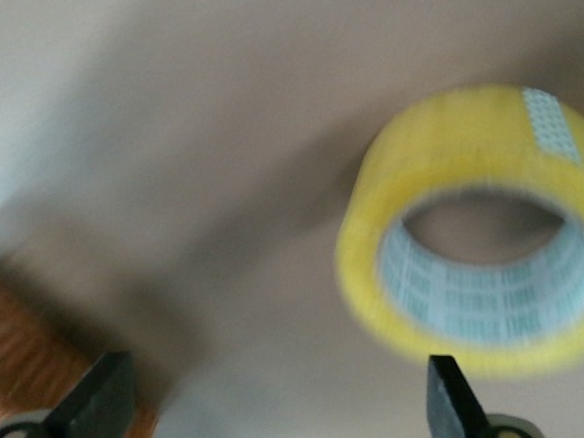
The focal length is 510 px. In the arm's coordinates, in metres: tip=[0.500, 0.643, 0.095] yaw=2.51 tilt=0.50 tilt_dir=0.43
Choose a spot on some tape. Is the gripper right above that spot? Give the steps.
Tape: pixel (531, 314)
Spot straight below the gripper: (347, 200)
Error right in the image ≈ 0.086 m
Error up in the image ≈ -0.020 m
Image right, in the arm's axes = (cos(yaw), sin(yaw)) = (cos(2.51), sin(2.51)) = (-0.807, 0.590)
Image up, in the arm's axes = (-sin(yaw), cos(yaw)) = (-0.590, -0.807)
Move = error right × image right + error up × image up = 0.086 × (-0.807, 0.590) + (-0.020) × (-0.590, -0.807) = (-0.058, 0.067) m
Target = tip + move = (0.500, 0.643) + (-0.058, 0.067) = (0.442, 0.710) m
Length of the move = √((-0.058)² + 0.067²) = 0.089 m
Lined up (within 0.02 m)? 0.089 ≥ 0.02, so no
